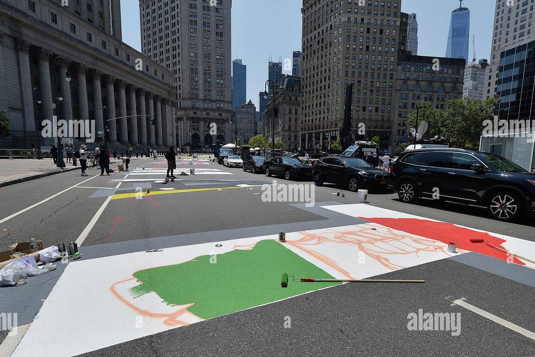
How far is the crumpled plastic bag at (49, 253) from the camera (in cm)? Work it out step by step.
Edges: (39, 260), (60, 252)
Real span ≈ 34.8 cm
Span in the image = √((60 − 39)² + (260 − 252)²) = 22 px
Focal length ≈ 330 px
Depth = focal length × real span ÷ span in the image = 330 × 34.8 ÷ 22 = 522.0 cm
